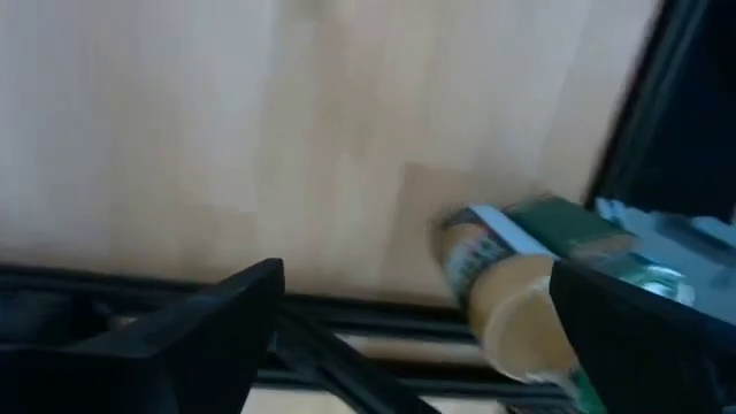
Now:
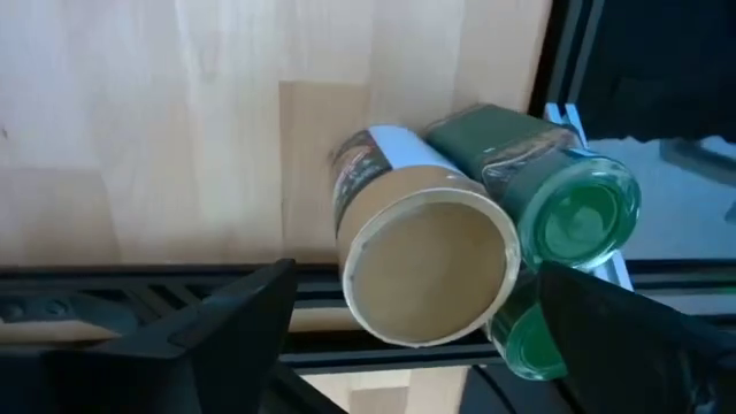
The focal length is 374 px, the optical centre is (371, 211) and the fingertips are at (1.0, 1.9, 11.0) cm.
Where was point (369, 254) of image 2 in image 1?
[510, 326]
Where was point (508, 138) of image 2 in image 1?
[587, 235]
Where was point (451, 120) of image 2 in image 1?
[528, 205]
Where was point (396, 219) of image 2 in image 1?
[528, 297]
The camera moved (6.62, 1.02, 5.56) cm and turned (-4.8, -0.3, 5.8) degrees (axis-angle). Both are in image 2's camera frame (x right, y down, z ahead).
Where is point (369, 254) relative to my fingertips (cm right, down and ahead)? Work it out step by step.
In image 1: (510, 326)
Lens distortion: small
With the camera's turn undone = (510, 326) rotated by (4.8, 0.3, -5.8) degrees = (519, 278)
Parallax in x = 519 - 369 = 150 px
Pixels from centre = 519 - 371 = 148 px
Depth = (focal length × move right - pixels from centre × move ahead) / parallax = (374 × 6.62 - 148 × 5.56) / 150 = (2475.88 - 822.88) / 150 = 1653 / 150 = 11.0 cm
Right of the camera = (x - centre x) × depth / focal length = (369 - 371) × 11.0 / 374 = -0.1 cm
Down from the camera = (y - centre y) × depth / focal length = (254 - 211) × 11.0 / 374 = 1.3 cm
Offset = (right, down, depth) - fingertips = (-0.1, 1.3, 11.0) - (1.0, 1.9, 11.0) = (-1.1, -0.6, 0.0) cm
Between the fingers? yes
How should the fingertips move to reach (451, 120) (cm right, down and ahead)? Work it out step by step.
In image 1: (528, 205)
Lens distortion: small
With the camera's turn undone = (528, 205) rotated by (4.8, 0.3, -5.8) degrees = (528, 157)
Parallax in x = 528 - 451 = 77 px
Pixels from centre = 528 - 371 = 157 px
Depth = (focal length × move right - pixels from centre × move ahead) / parallax = (374 × 6.62 - 157 × 5.56) / 77 = (2475.88 - 872.92) / 77 = 1602.96 / 77 = 20.8 cm
Right of the camera = (x - centre x) × depth / focal length = (451 - 371) × 20.8 / 374 = 4.4 cm
Down from the camera = (y - centre y) × depth / focal length = (120 - 211) × 20.8 / 374 = -5.1 cm
Offset = (right, down, depth) - fingertips = (4.4, -5.1, 20.8) - (1.0, 1.9, 11.0) = (3.4, -7.0, 9.8) cm
Between the fingers? no
